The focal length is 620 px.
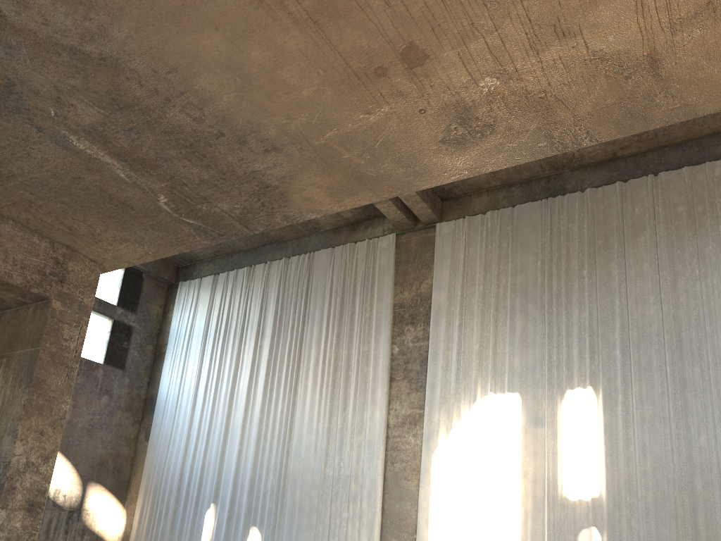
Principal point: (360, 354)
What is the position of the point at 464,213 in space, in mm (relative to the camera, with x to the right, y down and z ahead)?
(2424, -3292, 14441)

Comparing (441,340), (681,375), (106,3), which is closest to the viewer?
(106,3)

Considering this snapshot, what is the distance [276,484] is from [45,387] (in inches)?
357

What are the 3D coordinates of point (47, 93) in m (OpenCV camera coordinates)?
(-2.10, -1.75, 4.15)

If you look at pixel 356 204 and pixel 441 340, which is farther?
pixel 441 340

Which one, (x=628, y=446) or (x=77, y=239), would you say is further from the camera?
(x=628, y=446)

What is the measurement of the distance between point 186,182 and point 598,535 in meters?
9.06

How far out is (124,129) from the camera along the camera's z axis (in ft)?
14.6

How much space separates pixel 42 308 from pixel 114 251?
0.91 m

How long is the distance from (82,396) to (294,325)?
243 inches

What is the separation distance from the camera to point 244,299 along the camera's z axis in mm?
17288

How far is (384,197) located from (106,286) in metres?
41.1

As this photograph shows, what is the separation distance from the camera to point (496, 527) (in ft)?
38.1

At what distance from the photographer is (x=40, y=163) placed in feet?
16.2

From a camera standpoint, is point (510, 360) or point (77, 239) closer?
point (77, 239)

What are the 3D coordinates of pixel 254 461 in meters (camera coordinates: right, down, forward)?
(-2.61, 2.65, 15.26)

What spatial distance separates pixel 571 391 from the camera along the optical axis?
11673 mm

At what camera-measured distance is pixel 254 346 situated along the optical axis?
16.5 m

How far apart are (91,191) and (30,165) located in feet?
1.58

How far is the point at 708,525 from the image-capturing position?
32.2ft

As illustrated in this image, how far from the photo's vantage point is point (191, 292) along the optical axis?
18.7 meters

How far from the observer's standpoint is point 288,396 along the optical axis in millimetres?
15305

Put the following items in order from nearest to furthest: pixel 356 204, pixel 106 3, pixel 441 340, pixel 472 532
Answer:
pixel 106 3
pixel 356 204
pixel 472 532
pixel 441 340
